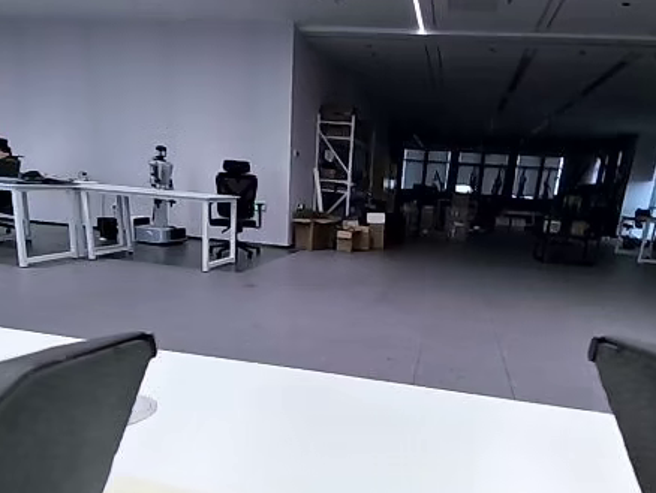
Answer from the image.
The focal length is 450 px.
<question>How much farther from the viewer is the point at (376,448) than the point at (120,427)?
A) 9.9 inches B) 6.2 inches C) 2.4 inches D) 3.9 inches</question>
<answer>A</answer>
